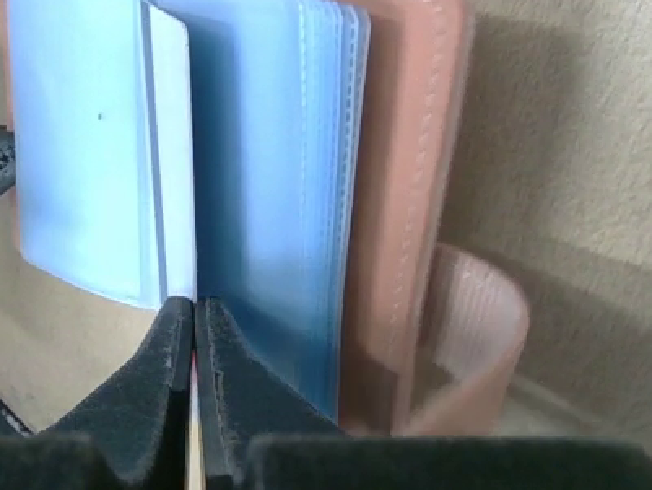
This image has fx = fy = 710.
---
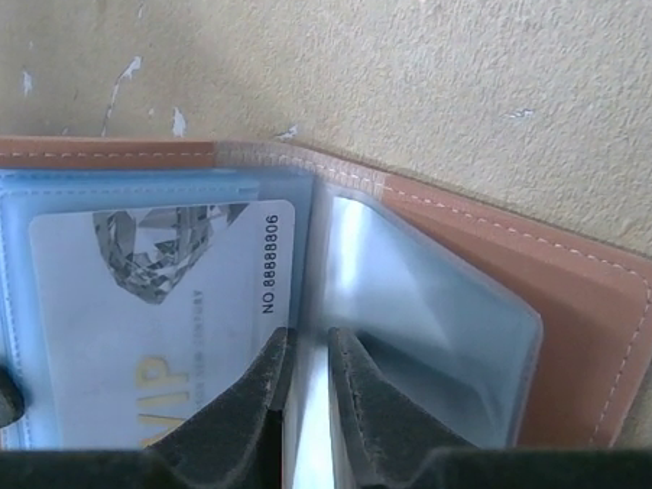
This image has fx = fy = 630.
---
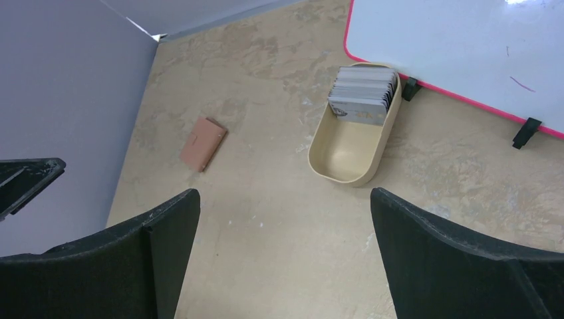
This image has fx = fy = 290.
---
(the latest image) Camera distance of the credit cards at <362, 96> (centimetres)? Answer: 41.2 cm
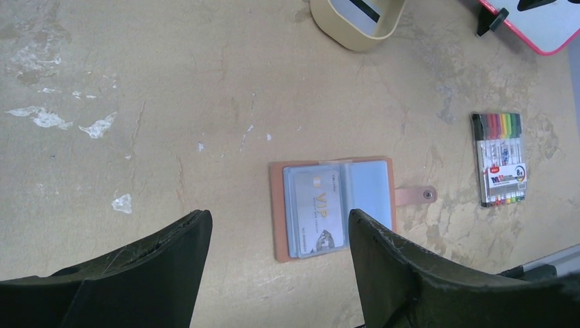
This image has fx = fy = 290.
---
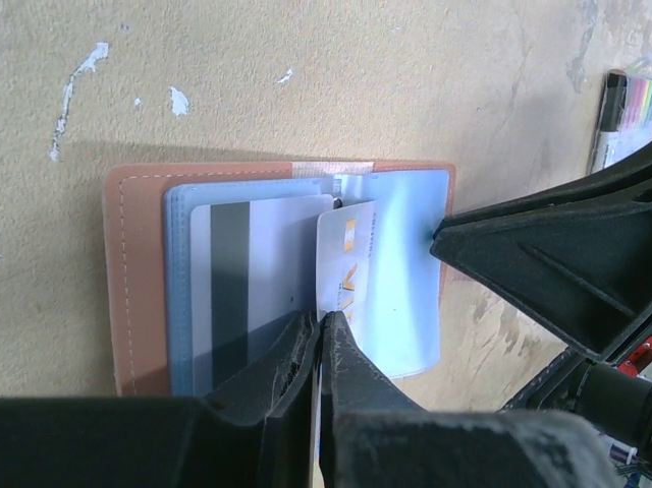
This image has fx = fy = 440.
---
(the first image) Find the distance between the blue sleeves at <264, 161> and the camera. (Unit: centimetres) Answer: 13.8 cm
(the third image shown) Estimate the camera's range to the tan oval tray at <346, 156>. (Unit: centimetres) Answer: 46.0 cm
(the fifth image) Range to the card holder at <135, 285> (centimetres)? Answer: 11.9 cm
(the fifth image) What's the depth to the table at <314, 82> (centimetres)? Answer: 14.8 cm
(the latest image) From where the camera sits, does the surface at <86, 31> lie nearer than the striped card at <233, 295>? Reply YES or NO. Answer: YES
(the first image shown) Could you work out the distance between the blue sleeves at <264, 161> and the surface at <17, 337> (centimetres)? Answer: 20.5 cm
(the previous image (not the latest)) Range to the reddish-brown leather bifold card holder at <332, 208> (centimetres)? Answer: 32.7 cm
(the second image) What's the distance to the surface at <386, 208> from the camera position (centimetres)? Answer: 13.7 cm
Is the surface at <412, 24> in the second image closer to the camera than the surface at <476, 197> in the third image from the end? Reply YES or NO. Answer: YES
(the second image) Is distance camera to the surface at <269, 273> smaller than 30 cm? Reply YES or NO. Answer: YES
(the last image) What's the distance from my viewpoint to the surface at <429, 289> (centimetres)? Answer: 20.8 cm
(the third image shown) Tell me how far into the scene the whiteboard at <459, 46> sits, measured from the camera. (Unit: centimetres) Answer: 35.5 cm
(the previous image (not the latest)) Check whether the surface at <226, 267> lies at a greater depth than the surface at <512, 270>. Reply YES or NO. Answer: NO
